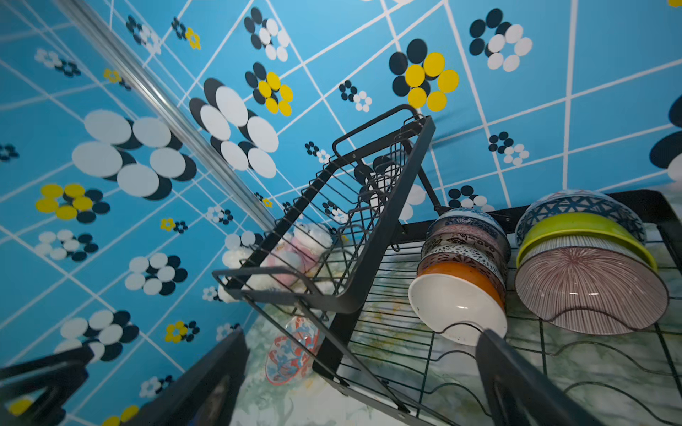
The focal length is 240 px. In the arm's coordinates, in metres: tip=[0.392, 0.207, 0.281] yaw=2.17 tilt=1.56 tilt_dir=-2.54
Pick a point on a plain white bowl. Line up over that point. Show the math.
Plain white bowl: at (457, 306)
Going straight down, the gripper lands: below the picture
Offset right in the picture ≈ 0.029 m
Offset up in the picture ≈ 0.179 m
Picture right, in the arm's axes = (cos(yaw), sin(yaw)) = (cos(2.17), sin(2.17)) = (-0.564, 0.826)
Picture up, in the arm's axes = (-sin(yaw), cos(yaw)) = (-0.826, -0.564)
Move = offset right × picture right + offset up × picture up = 0.029 × (-0.564, 0.826) + 0.179 × (-0.826, -0.564) = (-0.164, -0.077) m
New position = tip + move = (0.392, 0.207) + (-0.164, -0.077) = (0.228, 0.130) m
Length of the move = √((-0.164)² + (-0.077)²) = 0.181 m
Lined up to begin with (within 0.02 m)? 0.181 ≥ 0.02, so no
